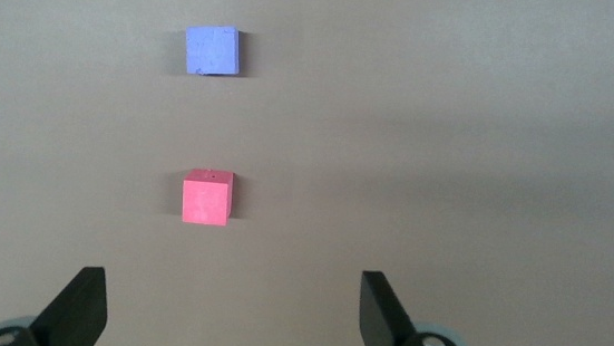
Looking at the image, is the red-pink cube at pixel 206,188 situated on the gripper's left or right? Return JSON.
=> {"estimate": "left"}
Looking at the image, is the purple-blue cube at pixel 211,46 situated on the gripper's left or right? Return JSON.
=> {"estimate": "left"}
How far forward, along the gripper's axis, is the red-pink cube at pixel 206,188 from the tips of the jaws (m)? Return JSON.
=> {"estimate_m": 0.408}
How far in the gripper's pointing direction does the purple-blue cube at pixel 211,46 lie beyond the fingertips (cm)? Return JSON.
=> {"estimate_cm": 39.3}
